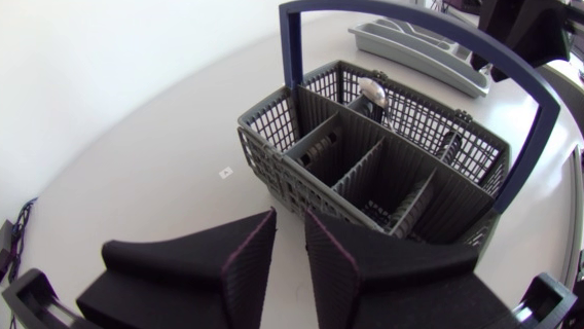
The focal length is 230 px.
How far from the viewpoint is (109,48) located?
1.221ft

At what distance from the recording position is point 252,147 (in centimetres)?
21.3

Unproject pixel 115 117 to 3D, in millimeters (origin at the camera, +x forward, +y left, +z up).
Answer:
(474, 462, 117)

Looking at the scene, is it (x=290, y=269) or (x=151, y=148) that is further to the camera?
(x=151, y=148)

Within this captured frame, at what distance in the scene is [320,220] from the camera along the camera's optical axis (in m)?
0.081

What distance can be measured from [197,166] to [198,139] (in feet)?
0.211

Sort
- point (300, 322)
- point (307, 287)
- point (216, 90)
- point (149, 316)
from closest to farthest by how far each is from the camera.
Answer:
1. point (149, 316)
2. point (300, 322)
3. point (307, 287)
4. point (216, 90)

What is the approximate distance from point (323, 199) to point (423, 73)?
1.425ft

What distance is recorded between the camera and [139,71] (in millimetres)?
461

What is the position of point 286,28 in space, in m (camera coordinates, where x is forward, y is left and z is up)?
(0.176, 0.005, 0.117)

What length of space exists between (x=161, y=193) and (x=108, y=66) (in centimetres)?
37.7

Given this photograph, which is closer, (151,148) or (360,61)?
(151,148)

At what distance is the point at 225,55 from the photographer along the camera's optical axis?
0.607m

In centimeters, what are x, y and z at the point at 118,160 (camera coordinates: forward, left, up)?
(38.2, 35.5, 0.3)

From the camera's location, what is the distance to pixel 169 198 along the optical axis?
1.008 feet

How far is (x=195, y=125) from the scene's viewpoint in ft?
1.339

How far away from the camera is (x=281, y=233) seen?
10.10 inches

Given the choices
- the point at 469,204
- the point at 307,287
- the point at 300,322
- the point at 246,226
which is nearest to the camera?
the point at 246,226

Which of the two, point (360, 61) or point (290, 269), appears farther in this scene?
point (360, 61)

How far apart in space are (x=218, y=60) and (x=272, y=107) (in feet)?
1.583

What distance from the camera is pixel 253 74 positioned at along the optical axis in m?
0.502

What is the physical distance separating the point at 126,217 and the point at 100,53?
0.397m

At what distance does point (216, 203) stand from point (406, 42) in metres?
0.543
